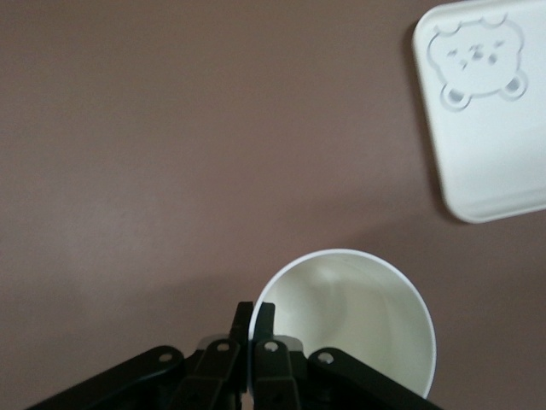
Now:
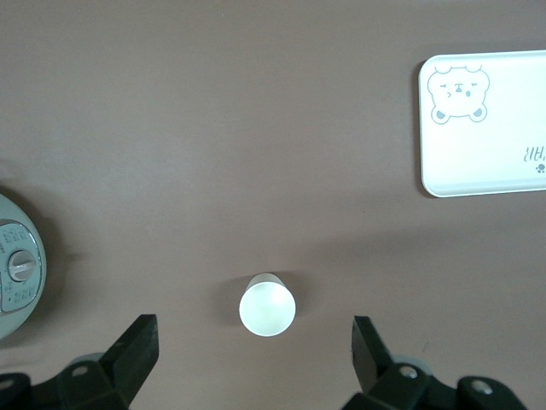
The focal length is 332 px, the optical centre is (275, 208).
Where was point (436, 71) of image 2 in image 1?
[438, 32]
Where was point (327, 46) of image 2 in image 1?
[266, 18]
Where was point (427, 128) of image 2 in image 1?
[439, 119]
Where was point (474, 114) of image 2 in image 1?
[508, 87]
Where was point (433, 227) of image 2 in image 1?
[474, 270]
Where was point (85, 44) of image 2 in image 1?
out of view
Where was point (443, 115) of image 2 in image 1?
[460, 97]
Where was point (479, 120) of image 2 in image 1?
[518, 96]
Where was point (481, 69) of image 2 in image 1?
[507, 19]
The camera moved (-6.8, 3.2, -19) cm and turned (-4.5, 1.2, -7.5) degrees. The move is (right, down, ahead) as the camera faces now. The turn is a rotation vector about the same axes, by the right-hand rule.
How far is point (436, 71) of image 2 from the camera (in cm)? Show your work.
Match in image 1: (438, 32)
Lens distortion: small
Without the rotation = (438, 32) rotated by (4.5, -1.2, 7.5) degrees = (460, 23)
Shift in y = 23 - 71 = -48 px
Pixels from centre = 23 - 208 = -185 px
Depth = (focal length * move down - pixels from centre * move ahead) / shift = (332 * 3.2 - (-185) * (-19)) / (-48) = (1062.4 - 3515) / (-48) = -2452.6 / (-48) = 51.1 cm
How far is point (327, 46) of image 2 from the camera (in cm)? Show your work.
Match in image 1: (266, 18)
Lens distortion: small
Without the rotation = (266, 18) rotated by (4.5, -1.2, 7.5) degrees = (286, -18)
Shift in y = -18 - 46 = -64 px
Pixels from centre = -18 - 208 = -226 px
Depth = (focal length * move down - pixels from centre * move ahead) / shift = (332 * 3.2 - (-226) * (-19)) / (-64) = (1062.4 - 4294) / (-64) = -3231.6 / (-64) = 50.5 cm
